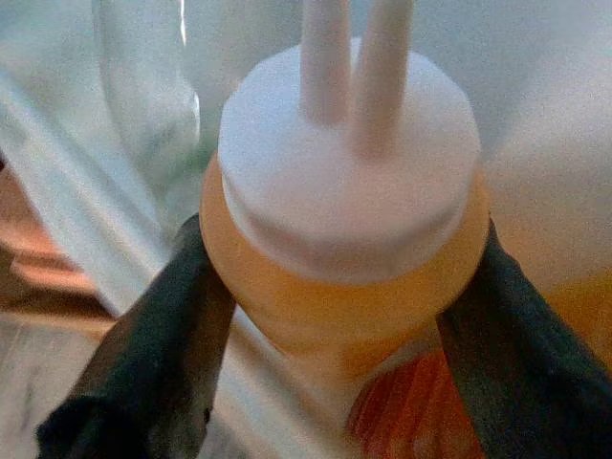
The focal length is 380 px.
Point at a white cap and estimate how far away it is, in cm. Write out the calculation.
Location: (347, 182)
Endpoints: (219, 142), (478, 142)
Span in pixels = 478 - 219 = 259 px
True span ≈ 4.0 cm
Distance = focal length · true span / span in pixels = 380 · 4.0 / 259 = 5.9 cm
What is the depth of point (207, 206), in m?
0.07
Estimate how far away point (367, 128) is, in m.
0.06
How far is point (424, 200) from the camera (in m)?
0.05
